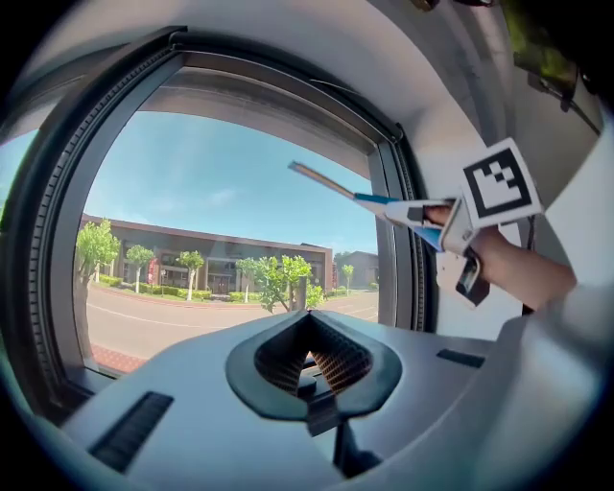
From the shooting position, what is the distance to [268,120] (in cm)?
39.2

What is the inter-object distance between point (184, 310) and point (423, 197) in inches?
30.94

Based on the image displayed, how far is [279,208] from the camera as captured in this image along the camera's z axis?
406mm

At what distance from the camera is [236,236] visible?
1.165 feet

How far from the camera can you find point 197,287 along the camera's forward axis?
30.7 cm

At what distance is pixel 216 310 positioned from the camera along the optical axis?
31.6 cm

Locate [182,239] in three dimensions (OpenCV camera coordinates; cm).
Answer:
(-31.5, -0.7, 30.5)

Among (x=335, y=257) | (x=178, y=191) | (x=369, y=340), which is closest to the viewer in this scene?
(x=369, y=340)

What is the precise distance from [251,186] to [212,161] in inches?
5.30

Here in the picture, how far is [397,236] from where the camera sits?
426 millimetres

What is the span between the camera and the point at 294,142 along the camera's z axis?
43.7 centimetres

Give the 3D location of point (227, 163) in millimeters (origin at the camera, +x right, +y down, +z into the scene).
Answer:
(-219, -221, 349)

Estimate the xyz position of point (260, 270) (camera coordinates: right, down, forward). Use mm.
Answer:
(-120, 77, 368)

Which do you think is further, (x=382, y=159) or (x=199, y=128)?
(x=382, y=159)

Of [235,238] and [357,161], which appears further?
[357,161]

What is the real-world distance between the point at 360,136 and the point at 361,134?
0.013 m

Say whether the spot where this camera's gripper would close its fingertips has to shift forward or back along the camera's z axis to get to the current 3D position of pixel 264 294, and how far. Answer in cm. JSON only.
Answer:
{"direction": "forward", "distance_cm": 25.3}

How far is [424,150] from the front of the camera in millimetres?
392

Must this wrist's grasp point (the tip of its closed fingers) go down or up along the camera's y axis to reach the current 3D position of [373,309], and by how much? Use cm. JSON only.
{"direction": "down", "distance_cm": 20.4}

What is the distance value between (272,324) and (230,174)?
1.339ft

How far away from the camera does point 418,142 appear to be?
408 millimetres

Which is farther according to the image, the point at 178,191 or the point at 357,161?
the point at 357,161

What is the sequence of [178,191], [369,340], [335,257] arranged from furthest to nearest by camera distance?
[335,257], [178,191], [369,340]

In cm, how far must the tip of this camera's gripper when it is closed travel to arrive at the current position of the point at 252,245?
30.1

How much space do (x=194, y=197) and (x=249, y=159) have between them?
0.619 ft

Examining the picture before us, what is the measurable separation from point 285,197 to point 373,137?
0.454 m

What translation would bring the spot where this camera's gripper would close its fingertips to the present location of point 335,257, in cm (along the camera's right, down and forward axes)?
(8.7, -0.3, 34.9)
